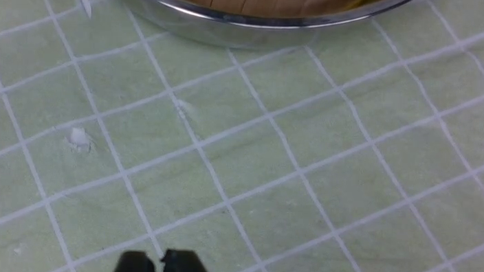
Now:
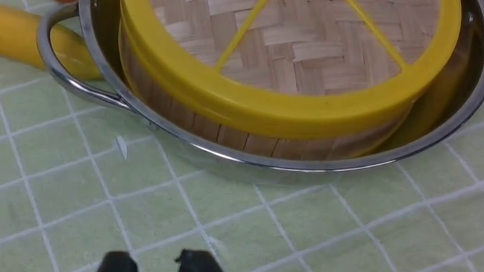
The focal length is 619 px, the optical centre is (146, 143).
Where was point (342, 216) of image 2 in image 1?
[316, 77]
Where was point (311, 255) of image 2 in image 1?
[283, 117]
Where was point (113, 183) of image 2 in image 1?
[77, 44]
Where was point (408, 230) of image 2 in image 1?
[382, 91]
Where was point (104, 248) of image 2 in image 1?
[68, 111]
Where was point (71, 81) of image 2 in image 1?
out of view
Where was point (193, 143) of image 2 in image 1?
out of view
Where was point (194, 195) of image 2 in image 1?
[163, 56]
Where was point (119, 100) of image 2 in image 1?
out of view
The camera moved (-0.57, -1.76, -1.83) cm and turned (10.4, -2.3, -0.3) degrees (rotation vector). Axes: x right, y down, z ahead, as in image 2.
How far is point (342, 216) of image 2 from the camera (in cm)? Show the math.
Same point in image 1: (316, 77)
Lens distortion: small
Corrected for the turn = (316, 77) rotated by (-10.4, 2.3, 0.3) degrees = (343, 191)
Parallax in y = 191 - 216 = -25 px
Pixels from centre = 191 - 143 = 48 px
Depth = (focal length * move down - pixels from centre * move ahead) / parallax = (619 * (-1.76) - 48 * (-1.83)) / (-25) = (-1089.44 - (-87.84)) / (-25) = -1001.6 / (-25) = 40.1 cm
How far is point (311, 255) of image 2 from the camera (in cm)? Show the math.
Same point in image 1: (283, 117)
Lens distortion: small
Corrected for the turn = (283, 117) rotated by (-10.4, 2.3, 0.3) degrees = (311, 231)
Parallax in y = 231 - 255 = -24 px
Pixels from centre = 231 - 143 = 88 px
Depth = (focal length * move down - pixels from centre * move ahead) / parallax = (619 * (-1.76) - 88 * (-1.83)) / (-24) = (-1089.44 - (-161.04)) / (-24) = -928.4 / (-24) = 38.7 cm
